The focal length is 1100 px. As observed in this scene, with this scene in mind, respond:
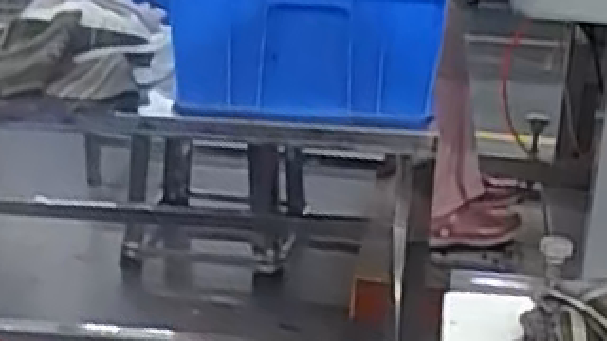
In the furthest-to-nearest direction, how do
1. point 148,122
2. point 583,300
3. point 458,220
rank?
point 458,220 → point 148,122 → point 583,300

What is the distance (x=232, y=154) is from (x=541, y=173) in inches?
29.89

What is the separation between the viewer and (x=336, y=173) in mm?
2643

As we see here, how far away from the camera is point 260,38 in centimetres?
143.1

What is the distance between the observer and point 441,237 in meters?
2.22

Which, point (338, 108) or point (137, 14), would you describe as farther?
point (137, 14)

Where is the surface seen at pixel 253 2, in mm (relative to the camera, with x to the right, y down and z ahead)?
(-66, -219, 1437)

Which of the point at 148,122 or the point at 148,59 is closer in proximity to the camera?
the point at 148,122

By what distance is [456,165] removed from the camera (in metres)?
2.16

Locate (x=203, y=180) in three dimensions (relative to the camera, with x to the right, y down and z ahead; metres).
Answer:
(-0.257, 0.027, 2.831)

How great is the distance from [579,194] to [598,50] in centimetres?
72.4

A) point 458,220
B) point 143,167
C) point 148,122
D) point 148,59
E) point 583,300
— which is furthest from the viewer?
point 143,167

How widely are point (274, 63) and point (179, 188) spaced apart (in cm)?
126.6

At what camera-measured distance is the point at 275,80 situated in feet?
4.80

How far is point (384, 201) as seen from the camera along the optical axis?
260.9 centimetres

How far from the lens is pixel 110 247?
2.47 meters

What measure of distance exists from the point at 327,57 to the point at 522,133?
1.61 metres

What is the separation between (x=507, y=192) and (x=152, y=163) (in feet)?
2.77

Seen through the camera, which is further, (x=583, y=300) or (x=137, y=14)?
(x=137, y=14)

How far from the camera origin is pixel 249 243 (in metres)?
2.30

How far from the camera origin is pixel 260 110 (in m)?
1.40

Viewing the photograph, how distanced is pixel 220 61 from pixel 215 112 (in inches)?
3.08

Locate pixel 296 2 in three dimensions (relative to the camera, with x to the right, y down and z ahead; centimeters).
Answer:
(-0.8, -21.5, 140.6)
